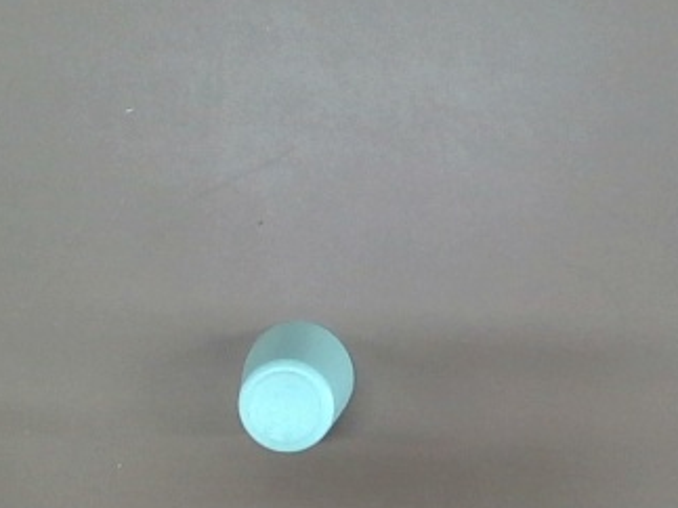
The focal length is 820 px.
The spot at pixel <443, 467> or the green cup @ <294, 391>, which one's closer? The green cup @ <294, 391>.
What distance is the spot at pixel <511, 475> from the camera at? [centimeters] Around 54.7 centimeters.
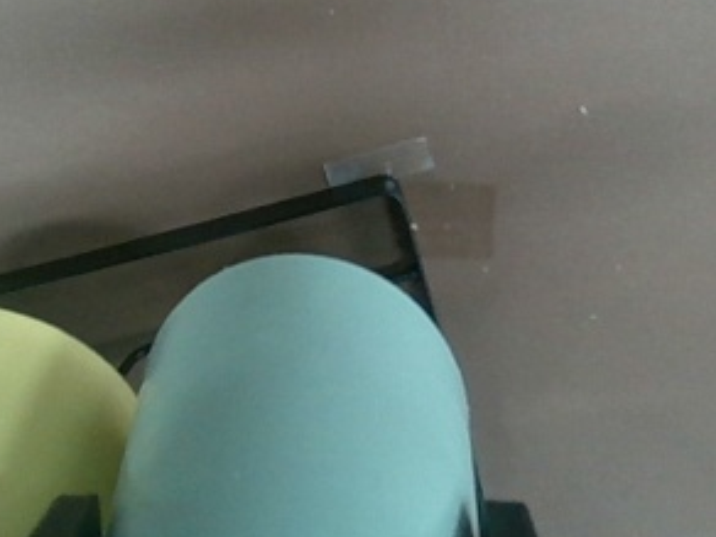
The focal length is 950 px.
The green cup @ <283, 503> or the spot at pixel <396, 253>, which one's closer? The green cup @ <283, 503>.
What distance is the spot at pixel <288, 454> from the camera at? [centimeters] Around 13.6 centimeters.
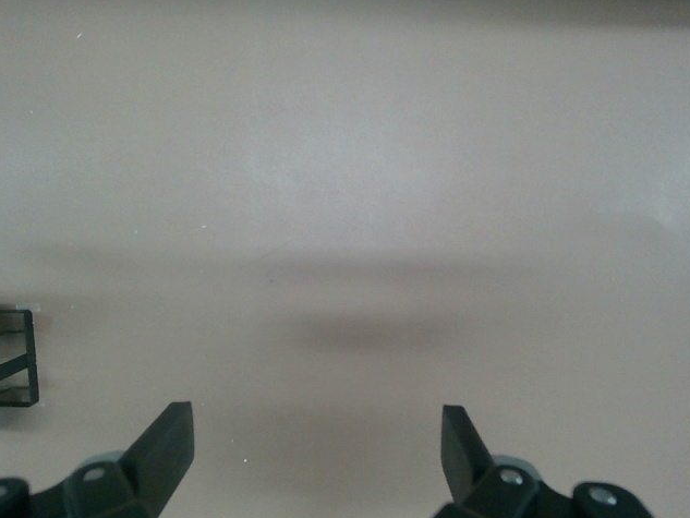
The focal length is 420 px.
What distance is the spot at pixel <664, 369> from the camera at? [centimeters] Around 56.2 centimeters.
